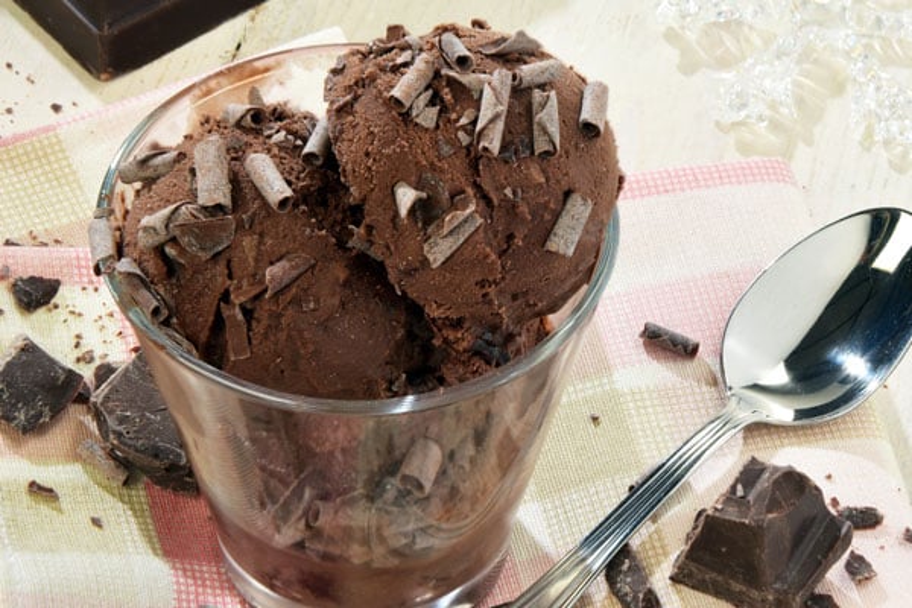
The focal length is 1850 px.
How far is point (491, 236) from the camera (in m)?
0.289
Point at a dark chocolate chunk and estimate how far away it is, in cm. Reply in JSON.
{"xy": [142, 426], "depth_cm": 34.8}
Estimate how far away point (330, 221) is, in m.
0.298
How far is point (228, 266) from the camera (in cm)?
29.6
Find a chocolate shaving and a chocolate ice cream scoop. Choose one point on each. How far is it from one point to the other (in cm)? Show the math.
Chocolate shaving: pixel (493, 113), depth: about 28.4 cm
Chocolate ice cream scoop: pixel (475, 174), depth: about 28.8 cm
Gap in the image plane: about 0.9 cm
Depth gap = 28.8 - 28.4 = 0.4 cm
Total distance = sqrt(gap in the image plane^2 + depth gap^2) = sqrt(0.9^2 + 0.4^2) = 1.0 cm
